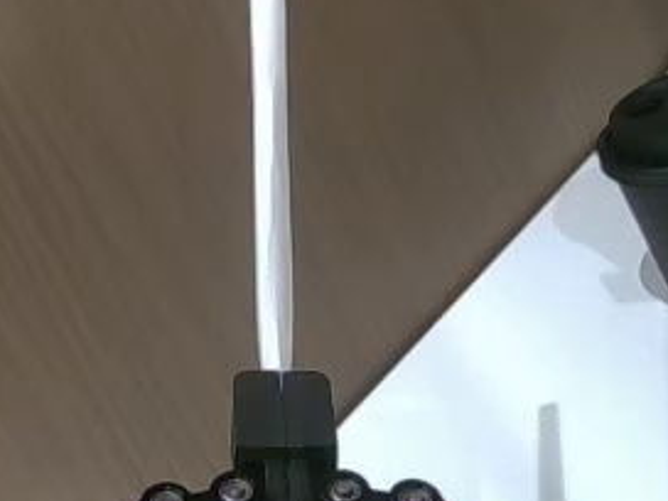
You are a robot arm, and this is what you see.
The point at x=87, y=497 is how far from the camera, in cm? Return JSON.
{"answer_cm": 42.4}
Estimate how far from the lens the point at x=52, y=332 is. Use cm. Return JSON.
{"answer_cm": 40.7}
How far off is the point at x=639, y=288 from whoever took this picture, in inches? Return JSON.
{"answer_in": 20.7}
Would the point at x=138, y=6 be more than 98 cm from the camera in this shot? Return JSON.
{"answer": false}
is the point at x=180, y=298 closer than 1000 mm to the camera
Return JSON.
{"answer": true}
